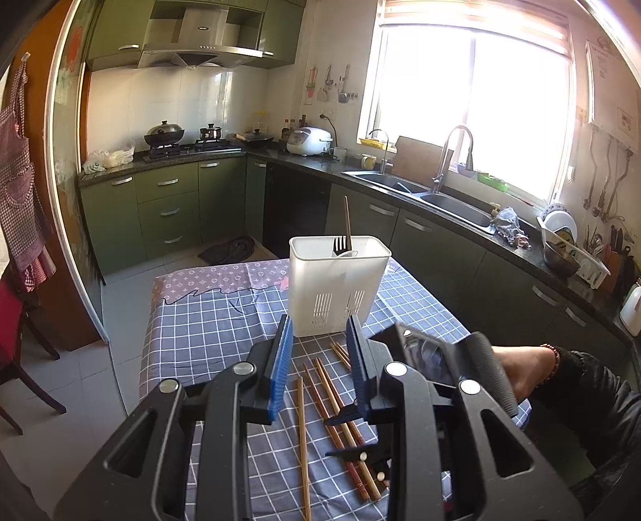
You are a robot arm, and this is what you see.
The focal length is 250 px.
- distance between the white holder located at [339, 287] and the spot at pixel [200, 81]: 224.3 cm
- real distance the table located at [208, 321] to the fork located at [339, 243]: 26.4 cm
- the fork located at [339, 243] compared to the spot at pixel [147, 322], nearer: The fork located at [339, 243]
